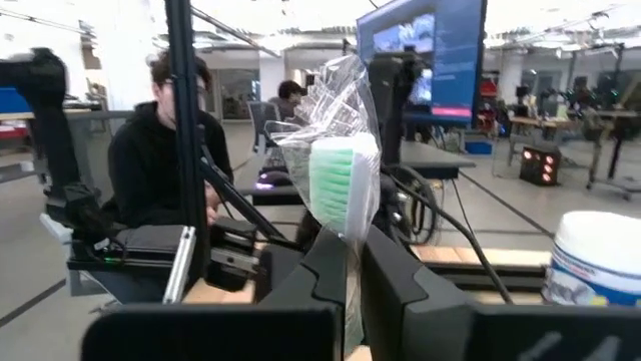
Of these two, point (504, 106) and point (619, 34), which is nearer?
point (619, 34)

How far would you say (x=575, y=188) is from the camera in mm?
4359

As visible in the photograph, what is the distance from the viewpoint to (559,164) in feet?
13.919

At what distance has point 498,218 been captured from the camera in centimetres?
335.5

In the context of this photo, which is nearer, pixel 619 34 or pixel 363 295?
pixel 363 295

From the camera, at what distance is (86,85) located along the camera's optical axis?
13.689 feet

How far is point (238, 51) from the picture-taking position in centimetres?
483.2

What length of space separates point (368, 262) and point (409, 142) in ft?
4.705

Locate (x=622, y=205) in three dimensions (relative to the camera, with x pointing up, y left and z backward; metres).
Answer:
(-0.275, -3.481, -3.721)

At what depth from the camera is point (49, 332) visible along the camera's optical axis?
5.374 feet

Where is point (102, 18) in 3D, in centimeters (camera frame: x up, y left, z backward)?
(146.5, 196.7, -290.8)

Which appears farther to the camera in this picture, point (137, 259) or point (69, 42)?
point (69, 42)

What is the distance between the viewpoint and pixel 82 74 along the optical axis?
415.1cm

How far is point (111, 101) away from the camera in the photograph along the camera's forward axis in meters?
3.044

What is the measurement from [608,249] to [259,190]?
0.821 m

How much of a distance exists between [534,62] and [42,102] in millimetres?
6098

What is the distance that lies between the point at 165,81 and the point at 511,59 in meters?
5.511

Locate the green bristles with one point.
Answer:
(341,185)
